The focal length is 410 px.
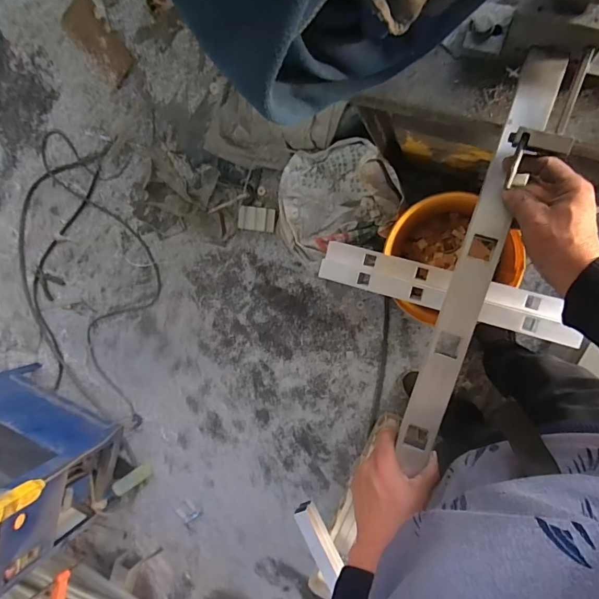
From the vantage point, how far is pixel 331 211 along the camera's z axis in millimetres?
1054

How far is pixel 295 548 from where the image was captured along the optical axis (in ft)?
4.720

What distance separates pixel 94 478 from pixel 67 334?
53.6 cm

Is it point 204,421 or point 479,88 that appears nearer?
point 479,88

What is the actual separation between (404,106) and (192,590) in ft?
5.862

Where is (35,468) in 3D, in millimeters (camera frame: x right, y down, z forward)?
(-728, 475, 1193)

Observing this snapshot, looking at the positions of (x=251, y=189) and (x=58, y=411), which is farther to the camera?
(x=58, y=411)

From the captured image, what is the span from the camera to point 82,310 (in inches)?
62.65

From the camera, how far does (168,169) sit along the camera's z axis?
1.390 meters

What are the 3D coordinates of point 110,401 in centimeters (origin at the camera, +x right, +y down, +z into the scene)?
(-70.1, 39.0, 159.2)

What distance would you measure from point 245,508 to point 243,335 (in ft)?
2.064

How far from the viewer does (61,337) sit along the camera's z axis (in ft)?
5.316

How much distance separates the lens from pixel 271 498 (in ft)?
4.698

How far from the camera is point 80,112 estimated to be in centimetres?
148.3

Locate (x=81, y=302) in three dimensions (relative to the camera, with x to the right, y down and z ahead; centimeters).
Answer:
(-79.3, 1.9, 158.9)

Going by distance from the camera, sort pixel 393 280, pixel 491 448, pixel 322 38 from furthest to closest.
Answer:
pixel 393 280
pixel 491 448
pixel 322 38

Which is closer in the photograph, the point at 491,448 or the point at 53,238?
the point at 491,448

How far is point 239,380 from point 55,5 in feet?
4.406

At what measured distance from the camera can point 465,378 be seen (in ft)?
3.912

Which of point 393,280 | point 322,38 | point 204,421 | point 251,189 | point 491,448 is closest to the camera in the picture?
point 322,38

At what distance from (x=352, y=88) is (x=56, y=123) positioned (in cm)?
158.4

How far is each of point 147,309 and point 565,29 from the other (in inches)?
55.95

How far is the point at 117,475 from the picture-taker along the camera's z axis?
1546 mm
